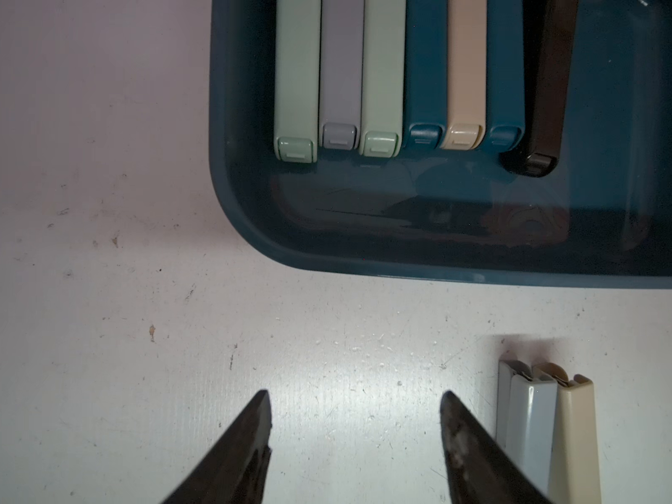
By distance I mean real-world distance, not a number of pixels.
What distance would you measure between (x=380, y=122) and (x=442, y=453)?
0.243 meters

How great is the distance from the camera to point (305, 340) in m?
0.211

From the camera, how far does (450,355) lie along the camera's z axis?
0.223m

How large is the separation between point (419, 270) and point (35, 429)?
262 millimetres

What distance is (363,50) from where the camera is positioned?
184mm

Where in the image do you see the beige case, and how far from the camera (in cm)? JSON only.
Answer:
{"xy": [577, 436], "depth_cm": 20.0}

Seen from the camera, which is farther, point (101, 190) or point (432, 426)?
point (432, 426)

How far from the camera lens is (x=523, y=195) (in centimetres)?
22.2

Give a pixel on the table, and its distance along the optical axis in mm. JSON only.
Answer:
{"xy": [78, 305], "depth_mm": 195}

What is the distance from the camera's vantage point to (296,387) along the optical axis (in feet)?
0.695

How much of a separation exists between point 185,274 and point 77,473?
14.0 cm

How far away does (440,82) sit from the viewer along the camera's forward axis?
0.604 ft

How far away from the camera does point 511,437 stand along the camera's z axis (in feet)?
0.678

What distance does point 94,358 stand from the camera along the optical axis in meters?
0.197

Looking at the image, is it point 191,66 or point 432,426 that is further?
point 432,426

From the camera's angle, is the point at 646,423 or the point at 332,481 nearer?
the point at 332,481

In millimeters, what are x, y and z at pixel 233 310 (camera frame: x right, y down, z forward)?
(-72, 38, 205)

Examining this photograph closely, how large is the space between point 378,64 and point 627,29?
23.8 centimetres

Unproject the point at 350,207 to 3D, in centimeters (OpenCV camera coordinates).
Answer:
(1.1, -3.1, 20.9)

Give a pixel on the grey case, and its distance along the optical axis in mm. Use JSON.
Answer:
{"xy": [532, 409], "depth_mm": 194}
